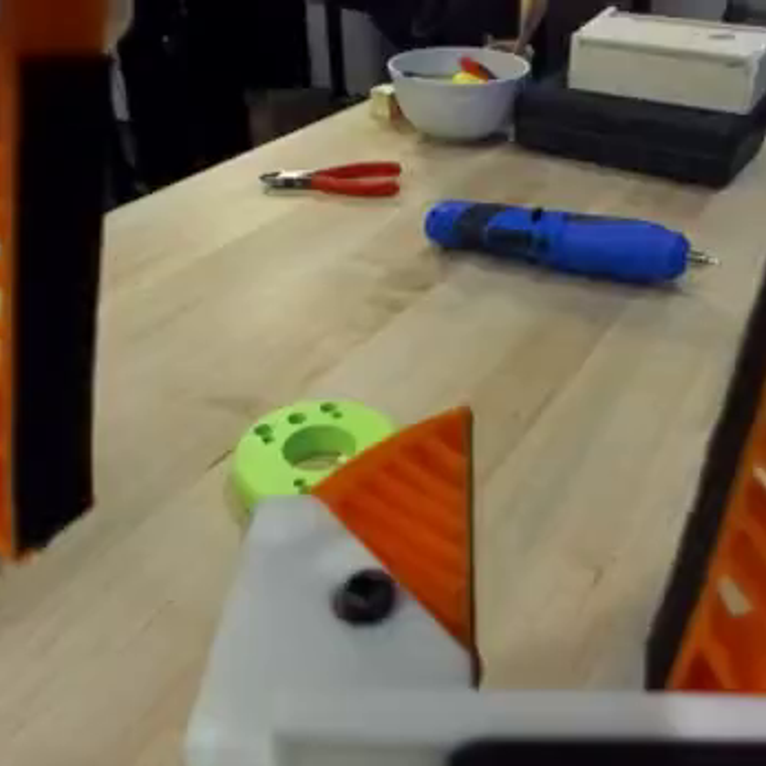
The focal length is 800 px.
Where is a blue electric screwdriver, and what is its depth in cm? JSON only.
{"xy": [564, 239], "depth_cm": 60.5}
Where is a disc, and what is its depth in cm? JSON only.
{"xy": [310, 444], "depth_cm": 43.6}
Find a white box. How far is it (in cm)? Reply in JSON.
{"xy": [674, 56], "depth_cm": 77.5}
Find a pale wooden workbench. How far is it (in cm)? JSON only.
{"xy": [647, 420], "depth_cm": 47.7}
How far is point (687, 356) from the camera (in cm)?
53.4
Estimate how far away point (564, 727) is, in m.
0.085
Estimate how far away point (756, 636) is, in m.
0.145
